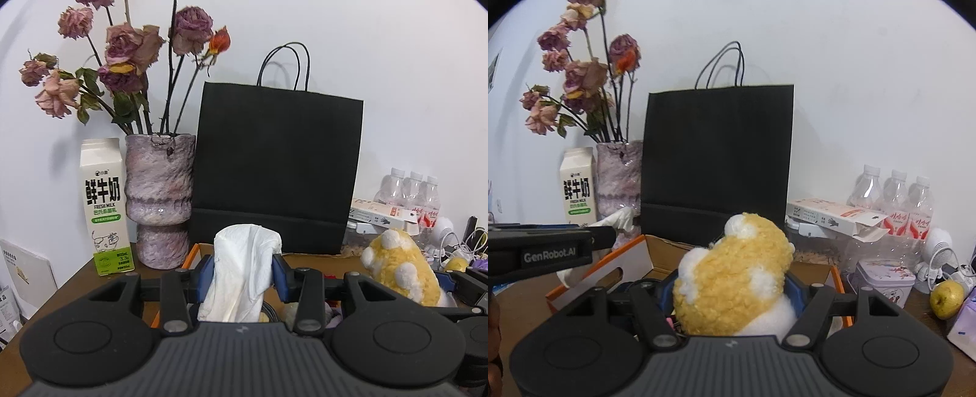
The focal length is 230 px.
Which is nearer to the camera, would you say: the open cardboard box at (x=634, y=260) or the small tin at (x=884, y=280)? Reply in plain English. -> The small tin is nearer.
Range to the spot at (x=714, y=327)? Reply in plain English. -> The camera is 8.9 cm from the spot at (x=714, y=327).
am i right that the spot at (x=804, y=166) is further from camera than the spot at (x=672, y=110)
Answer yes or no. -> yes
How much distance lies between the small tin at (x=884, y=280) and the spot at (x=672, y=110), point to point? Reply in plain English. -> Just about 43.5 cm.
